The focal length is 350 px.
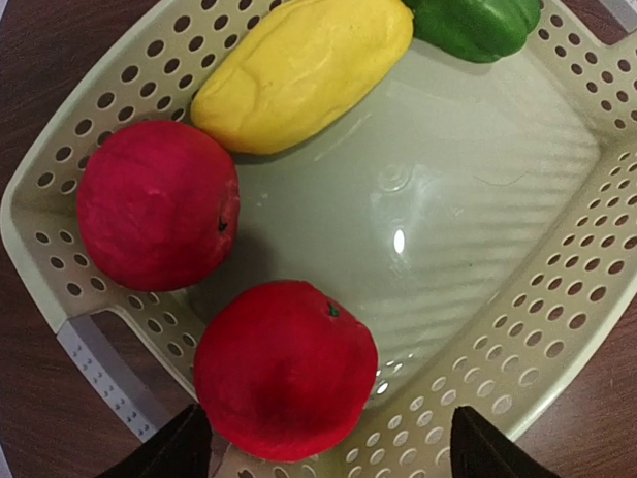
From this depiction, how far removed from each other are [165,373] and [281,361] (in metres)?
0.059

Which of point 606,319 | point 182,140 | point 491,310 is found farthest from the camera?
point 491,310

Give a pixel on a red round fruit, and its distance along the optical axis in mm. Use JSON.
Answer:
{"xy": [285, 370], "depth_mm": 114}

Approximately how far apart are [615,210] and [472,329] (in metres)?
0.102

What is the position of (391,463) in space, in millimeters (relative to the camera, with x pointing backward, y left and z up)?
(-129, -32, -99)

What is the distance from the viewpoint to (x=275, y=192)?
0.180 metres

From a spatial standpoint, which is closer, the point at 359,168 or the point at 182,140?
the point at 182,140

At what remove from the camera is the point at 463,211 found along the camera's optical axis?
17.6 centimetres

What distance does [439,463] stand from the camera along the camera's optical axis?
111 millimetres

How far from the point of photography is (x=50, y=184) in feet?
0.406

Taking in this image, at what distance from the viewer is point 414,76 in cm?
17.7

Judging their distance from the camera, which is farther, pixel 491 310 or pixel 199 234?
pixel 491 310

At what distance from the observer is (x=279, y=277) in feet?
0.592

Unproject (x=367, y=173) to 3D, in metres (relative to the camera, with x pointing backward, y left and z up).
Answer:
(-0.178, -0.025, 0.034)

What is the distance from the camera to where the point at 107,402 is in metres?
0.103

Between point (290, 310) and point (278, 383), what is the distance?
2.8 cm

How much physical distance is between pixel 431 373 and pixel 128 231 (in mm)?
158

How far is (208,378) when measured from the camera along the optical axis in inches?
4.69
